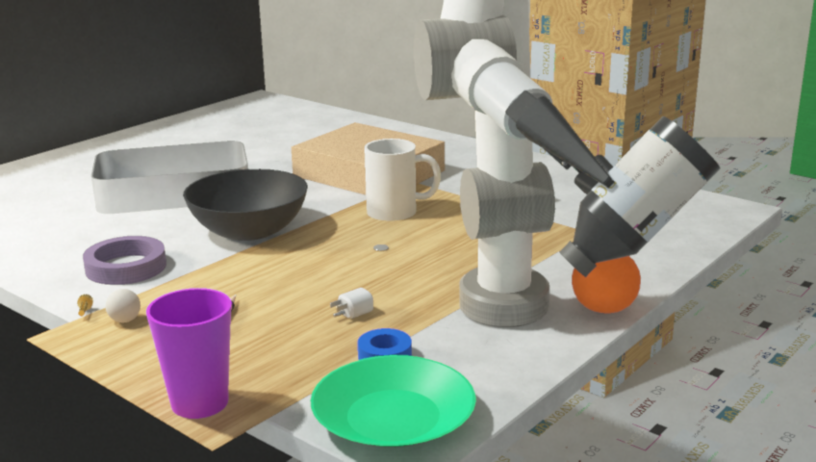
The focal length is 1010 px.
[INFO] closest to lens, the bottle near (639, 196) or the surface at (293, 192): the bottle near (639, 196)
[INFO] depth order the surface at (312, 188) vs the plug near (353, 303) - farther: the surface at (312, 188)
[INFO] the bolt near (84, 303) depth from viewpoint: 1.20 m
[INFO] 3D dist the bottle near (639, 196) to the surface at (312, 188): 0.87 m
